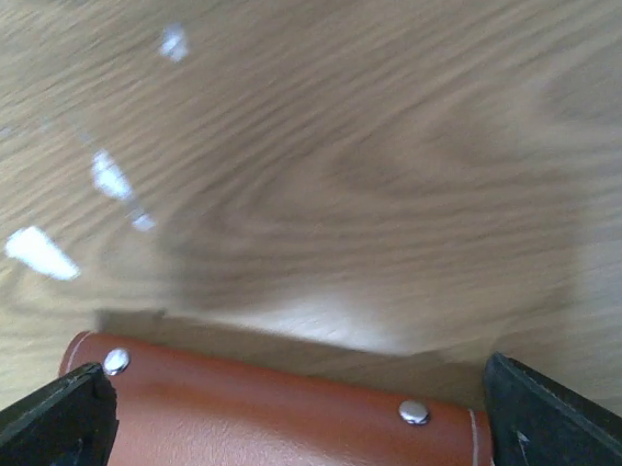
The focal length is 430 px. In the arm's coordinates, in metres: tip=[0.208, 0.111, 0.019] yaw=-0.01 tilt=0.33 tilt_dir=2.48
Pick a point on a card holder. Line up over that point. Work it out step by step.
Card holder: pixel (296, 433)
Where the gripper would land: (312, 357)
Error right in the picture ≈ 0.000 m
Error up in the picture ≈ -0.010 m
Picture right, in the arm's axes = (cos(yaw), sin(yaw)) = (cos(-0.01), sin(-0.01)) = (1.000, -0.010)
Picture up, in the arm's axes = (-sin(yaw), cos(yaw)) = (0.010, 1.000)
Move = error right · picture right + error up · picture up = 0.000 · (1.000, -0.010) + (-0.010) · (0.010, 1.000) = (0.000, -0.010) m
Target = tip + move = (0.208, 0.111) + (0.000, -0.010) = (0.208, 0.101) m
Distance to move = √(0.000² + (-0.010)²) = 0.010 m
Already lined up (within 0.02 m)? 0.010 < 0.02, so yes
